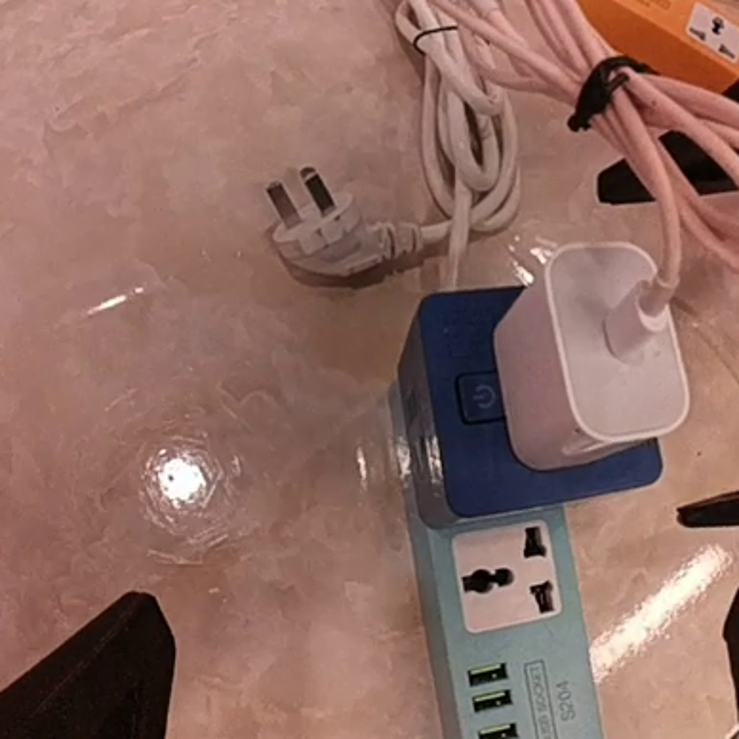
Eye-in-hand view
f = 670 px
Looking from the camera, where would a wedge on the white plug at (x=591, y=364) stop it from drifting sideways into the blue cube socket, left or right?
Left
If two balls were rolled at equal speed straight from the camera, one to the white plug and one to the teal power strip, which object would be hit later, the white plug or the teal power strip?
The teal power strip
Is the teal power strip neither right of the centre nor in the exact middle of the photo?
No
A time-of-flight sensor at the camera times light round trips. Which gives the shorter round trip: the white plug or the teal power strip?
The white plug
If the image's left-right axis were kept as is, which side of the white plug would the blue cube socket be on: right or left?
Left
